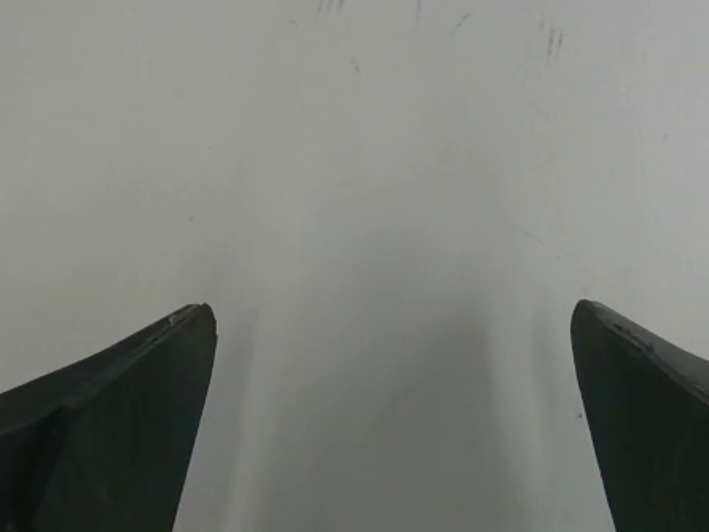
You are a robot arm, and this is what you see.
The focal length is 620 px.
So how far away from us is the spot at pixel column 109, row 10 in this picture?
267 millimetres
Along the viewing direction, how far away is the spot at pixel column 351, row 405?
189 millimetres
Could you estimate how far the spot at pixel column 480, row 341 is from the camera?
193 millimetres
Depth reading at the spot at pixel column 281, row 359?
197 millimetres
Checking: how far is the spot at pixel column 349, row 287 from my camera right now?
205 millimetres
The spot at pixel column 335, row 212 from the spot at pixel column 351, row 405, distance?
67 millimetres
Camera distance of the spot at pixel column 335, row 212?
217 millimetres
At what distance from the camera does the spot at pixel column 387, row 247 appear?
209 millimetres
